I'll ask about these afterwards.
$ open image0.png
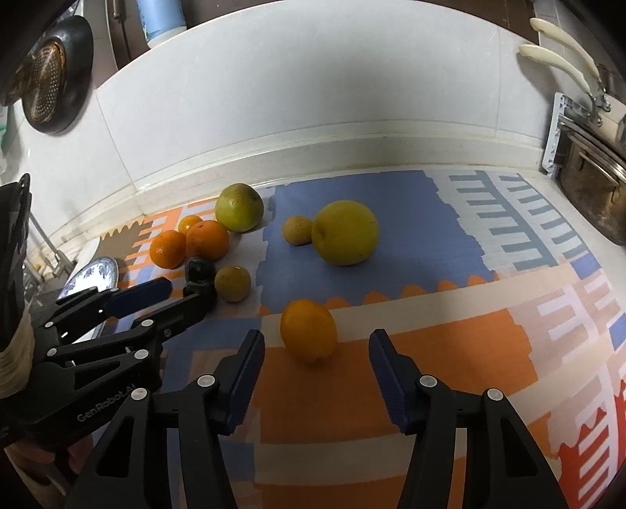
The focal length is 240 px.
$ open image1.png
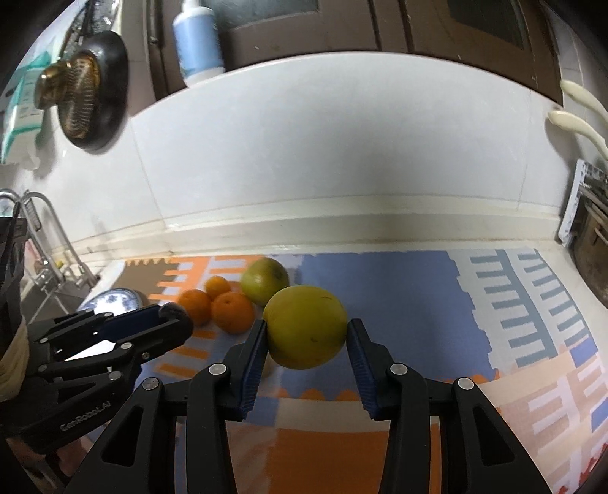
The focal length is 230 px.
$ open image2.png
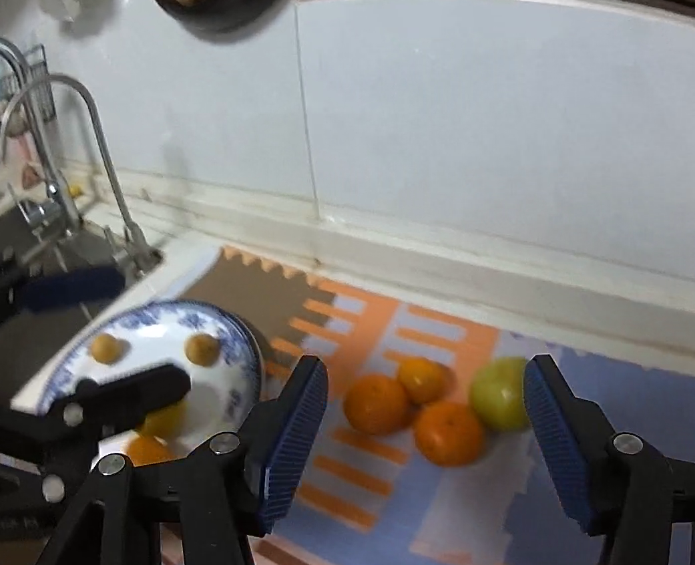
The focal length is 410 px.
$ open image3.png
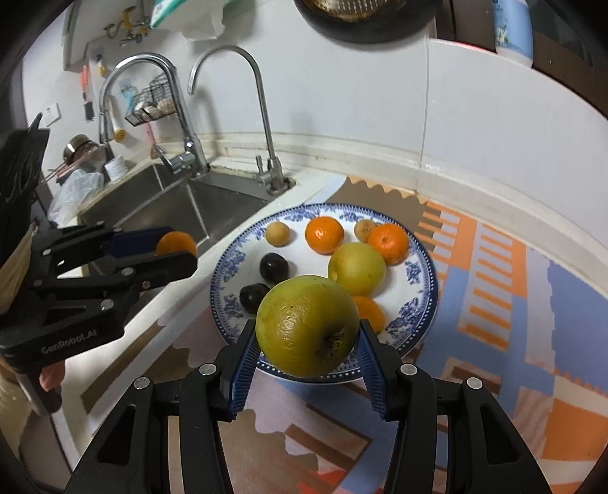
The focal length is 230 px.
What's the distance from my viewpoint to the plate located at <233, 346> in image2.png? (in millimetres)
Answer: roughly 319 millimetres
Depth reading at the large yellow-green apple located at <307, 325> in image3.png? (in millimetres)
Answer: roughly 95 millimetres
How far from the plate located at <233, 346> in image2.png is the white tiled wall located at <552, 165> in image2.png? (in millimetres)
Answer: roughly 275 millimetres
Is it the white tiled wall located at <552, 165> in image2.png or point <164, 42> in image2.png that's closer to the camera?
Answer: the white tiled wall located at <552, 165> in image2.png
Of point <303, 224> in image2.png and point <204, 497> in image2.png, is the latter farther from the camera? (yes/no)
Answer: no
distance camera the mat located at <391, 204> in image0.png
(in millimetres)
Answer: roughly 233 millimetres
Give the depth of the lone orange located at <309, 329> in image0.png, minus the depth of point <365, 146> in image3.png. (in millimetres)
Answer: -217 millimetres
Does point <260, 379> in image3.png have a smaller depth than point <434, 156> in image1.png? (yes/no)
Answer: yes
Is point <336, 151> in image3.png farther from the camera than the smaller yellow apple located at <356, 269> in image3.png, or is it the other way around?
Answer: point <336, 151> in image3.png
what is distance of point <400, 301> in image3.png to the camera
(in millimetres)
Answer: roughly 191 millimetres
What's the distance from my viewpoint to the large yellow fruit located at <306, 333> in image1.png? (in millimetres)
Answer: roughly 110 millimetres
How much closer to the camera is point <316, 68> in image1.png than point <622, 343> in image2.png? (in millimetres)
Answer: 80 millimetres
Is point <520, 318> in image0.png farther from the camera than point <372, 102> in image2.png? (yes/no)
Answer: no
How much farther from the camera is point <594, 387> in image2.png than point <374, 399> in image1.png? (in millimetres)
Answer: 181 millimetres
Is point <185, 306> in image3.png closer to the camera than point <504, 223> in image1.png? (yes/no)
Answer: yes
